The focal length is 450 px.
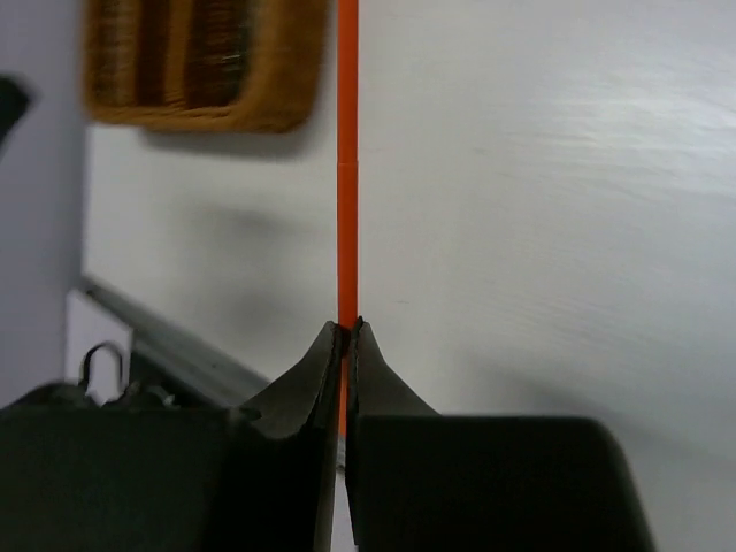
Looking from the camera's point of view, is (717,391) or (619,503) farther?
(717,391)

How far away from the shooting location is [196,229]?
454mm

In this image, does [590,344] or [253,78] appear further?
[253,78]

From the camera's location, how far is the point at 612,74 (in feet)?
0.73

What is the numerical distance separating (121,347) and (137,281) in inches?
3.68

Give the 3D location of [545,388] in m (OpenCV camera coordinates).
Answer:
(0.099, 0.059, 0.251)

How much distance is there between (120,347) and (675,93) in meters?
0.60

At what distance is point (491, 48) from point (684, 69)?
9.9 cm

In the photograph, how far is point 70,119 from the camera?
23.51 inches

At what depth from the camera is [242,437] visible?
0.126ft

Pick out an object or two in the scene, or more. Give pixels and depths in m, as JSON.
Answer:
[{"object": "woven wicker tray", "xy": [196, 69], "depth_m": 0.353}, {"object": "long red chopstick", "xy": [346, 173], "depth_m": 0.121}]

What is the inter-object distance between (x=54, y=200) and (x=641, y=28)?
0.69 metres

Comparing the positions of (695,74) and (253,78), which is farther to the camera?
(253,78)

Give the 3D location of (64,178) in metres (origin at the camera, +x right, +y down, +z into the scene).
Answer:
(-0.416, -0.143, 0.611)

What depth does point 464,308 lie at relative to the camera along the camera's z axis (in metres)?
0.28

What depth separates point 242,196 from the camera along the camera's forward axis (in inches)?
16.00

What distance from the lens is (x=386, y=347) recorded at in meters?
0.32

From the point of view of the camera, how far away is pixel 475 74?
0.871ft
